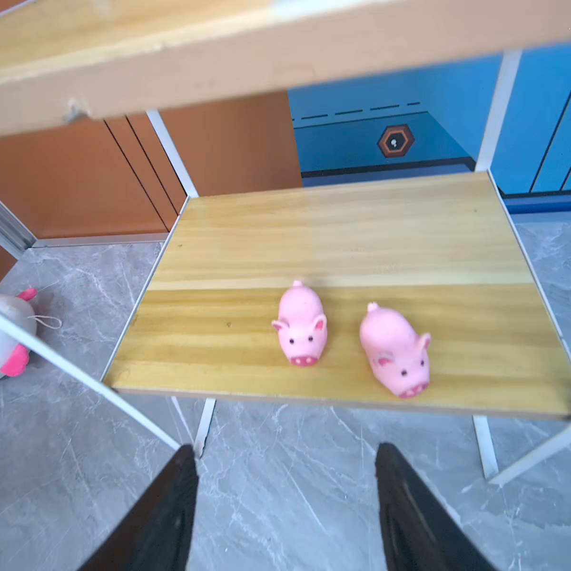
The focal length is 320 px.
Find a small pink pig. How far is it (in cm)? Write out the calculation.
Location: (301, 322)
Edges: (287, 291), (316, 362)
Size in the image = √((316 − 287)² + (362 − 291)²) = 77 px
True size ≈ 4.6 cm
Distance from the camera = focal length × true size / size in the image = 320 × 4.6 / 77 = 19.1 cm
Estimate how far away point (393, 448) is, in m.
0.089
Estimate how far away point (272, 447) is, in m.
0.332
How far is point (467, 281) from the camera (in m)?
0.216
